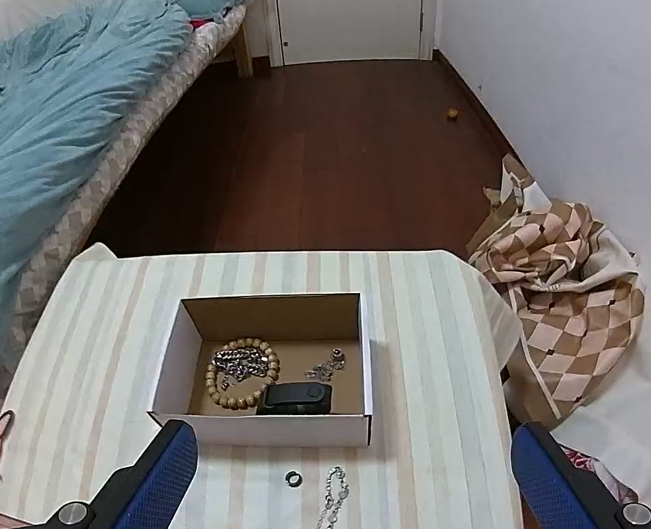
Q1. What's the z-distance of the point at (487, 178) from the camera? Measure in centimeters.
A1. 137.4 centimeters

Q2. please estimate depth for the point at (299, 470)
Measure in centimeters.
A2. 33.3 centimeters

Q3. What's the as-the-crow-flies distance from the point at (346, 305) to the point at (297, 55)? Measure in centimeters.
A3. 224.7 centimeters

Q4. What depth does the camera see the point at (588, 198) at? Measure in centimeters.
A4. 89.6 centimeters

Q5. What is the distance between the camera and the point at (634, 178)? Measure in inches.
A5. 27.3 inches

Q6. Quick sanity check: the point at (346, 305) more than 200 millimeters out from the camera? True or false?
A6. true

